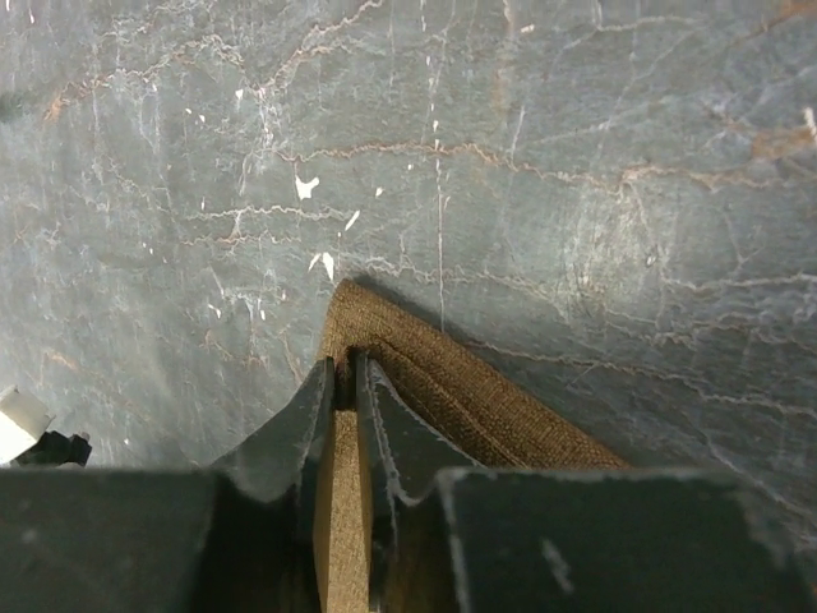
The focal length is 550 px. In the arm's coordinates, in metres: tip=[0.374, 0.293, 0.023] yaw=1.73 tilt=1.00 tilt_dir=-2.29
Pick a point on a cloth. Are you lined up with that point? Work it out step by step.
Cloth: at (495, 422)
Going straight down, the gripper lands at: (355, 367)
Error right in the image ≈ 0.040 m
Error up in the image ≈ -0.006 m
Image right, in the arm's axes = (cos(yaw), sin(yaw)) = (cos(1.73), sin(1.73)) = (-0.159, 0.987)
Image up, in the arm's axes = (-sin(yaw), cos(yaw)) = (-0.987, -0.159)
Move = error right × image right + error up × image up = 0.040 × (-0.159, 0.987) + (-0.006) × (-0.987, -0.159) = (0.000, 0.040) m
Target = tip + move = (0.374, 0.293) + (0.000, 0.040) = (0.374, 0.333) m
Distance to move = √(0.000² + 0.040²) = 0.040 m
Lined up (within 0.02 m)? 0.040 ≥ 0.02, so no
